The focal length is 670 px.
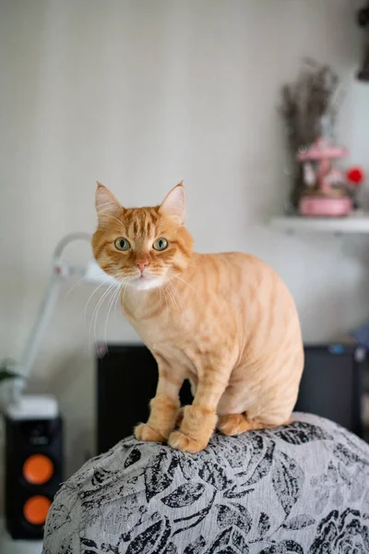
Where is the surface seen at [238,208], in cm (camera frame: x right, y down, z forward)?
(22, -28, 273)

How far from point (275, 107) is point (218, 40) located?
35 cm

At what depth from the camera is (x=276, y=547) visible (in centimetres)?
100

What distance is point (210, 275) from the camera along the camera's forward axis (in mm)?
1002

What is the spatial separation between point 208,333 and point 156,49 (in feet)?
6.32

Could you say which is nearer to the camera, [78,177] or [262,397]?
[262,397]

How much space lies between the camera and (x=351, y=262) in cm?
284

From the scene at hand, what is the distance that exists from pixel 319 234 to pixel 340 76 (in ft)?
2.16

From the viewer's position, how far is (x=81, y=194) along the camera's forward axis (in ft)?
8.57

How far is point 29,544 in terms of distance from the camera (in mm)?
2324

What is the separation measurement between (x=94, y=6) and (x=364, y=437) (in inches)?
78.9

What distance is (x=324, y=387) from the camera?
253 centimetres

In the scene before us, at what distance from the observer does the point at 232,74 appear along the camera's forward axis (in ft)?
8.79

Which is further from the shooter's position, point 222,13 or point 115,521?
point 222,13

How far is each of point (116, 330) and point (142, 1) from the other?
1.29m

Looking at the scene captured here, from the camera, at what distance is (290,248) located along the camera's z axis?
9.12 feet

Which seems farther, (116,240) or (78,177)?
(78,177)

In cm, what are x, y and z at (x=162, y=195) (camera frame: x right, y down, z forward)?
(-9, -32, 266)

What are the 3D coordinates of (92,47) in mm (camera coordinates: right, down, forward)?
(-354, -885, 2582)

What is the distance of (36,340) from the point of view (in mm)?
2416

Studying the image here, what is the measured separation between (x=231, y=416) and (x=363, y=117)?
2.05m
